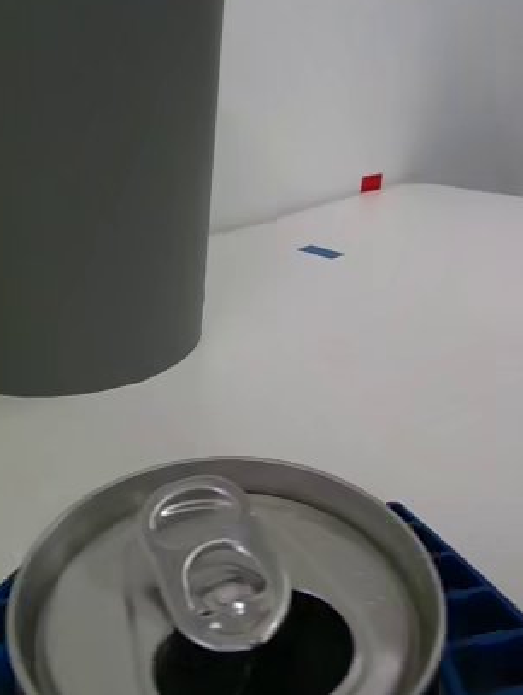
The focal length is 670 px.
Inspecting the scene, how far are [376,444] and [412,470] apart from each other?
0.076ft

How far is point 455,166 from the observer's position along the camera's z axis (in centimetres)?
92.7

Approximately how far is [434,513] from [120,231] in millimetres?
185

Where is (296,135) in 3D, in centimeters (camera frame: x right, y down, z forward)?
(3.5, -21.1, 66.4)

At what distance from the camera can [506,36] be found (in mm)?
924

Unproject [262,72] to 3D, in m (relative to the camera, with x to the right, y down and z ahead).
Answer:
(0.001, -0.250, 0.604)

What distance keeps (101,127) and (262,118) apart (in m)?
0.363

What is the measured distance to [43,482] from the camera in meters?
0.273

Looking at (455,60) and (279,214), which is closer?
(279,214)

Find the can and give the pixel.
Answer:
(229, 641)

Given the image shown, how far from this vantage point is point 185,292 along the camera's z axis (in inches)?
14.34

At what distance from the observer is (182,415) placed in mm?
323

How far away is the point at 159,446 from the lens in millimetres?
298

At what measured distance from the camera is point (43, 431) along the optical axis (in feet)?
1.014

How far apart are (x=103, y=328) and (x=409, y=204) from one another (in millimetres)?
486

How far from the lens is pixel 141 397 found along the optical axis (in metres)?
0.341

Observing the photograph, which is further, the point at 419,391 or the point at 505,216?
the point at 505,216

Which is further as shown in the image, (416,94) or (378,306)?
(416,94)
